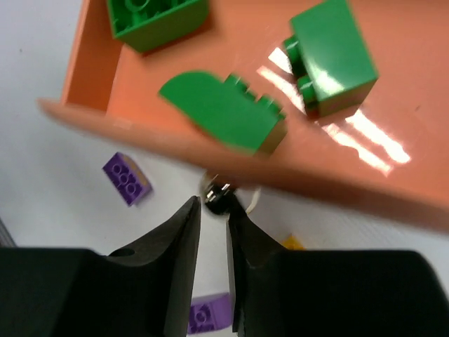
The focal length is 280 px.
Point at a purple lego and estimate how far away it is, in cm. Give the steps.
Position in the image: (127, 177)
Opposite edges: (115, 186), (139, 169)
Apparent span = sqrt((139 - 115)^2 + (186 - 169)^2) = 29 px
Real span: about 3.6 cm
Depth = focal length * real span / apparent span = 280 * 3.6 / 29 = 34.8 cm
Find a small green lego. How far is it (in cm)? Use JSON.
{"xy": [145, 24], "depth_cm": 12.5}
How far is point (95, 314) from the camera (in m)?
0.043
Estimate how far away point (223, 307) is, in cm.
29.3
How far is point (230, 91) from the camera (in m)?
0.105
